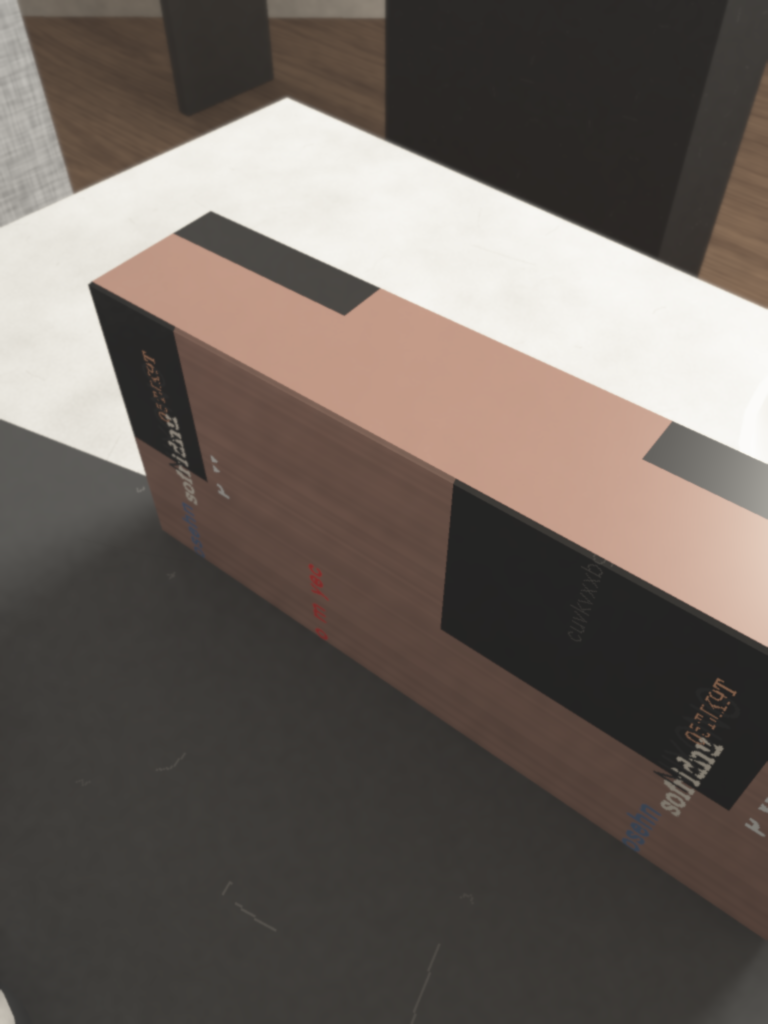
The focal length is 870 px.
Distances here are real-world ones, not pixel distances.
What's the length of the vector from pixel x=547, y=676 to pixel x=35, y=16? The segment joining pixel x=547, y=676 and pixel x=35, y=16 has a length of 298.0cm.
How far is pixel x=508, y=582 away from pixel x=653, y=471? The segment joining pixel x=508, y=582 and pixel x=653, y=471 has a length of 3.3cm.
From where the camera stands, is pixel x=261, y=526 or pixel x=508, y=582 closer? Out of pixel x=261, y=526 and pixel x=508, y=582, closest to the camera is pixel x=508, y=582.
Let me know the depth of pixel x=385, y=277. From the lens, pixel x=385, y=277 is about 34.4cm away.
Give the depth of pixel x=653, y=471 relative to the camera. In this image, the depth of pixel x=653, y=471 is roughly 15.5cm.
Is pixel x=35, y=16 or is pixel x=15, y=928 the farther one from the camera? Out of pixel x=35, y=16 and pixel x=15, y=928, the one further from the camera is pixel x=35, y=16.
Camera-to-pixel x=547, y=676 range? Looking through the camera, pixel x=547, y=676 is about 17.4cm away.
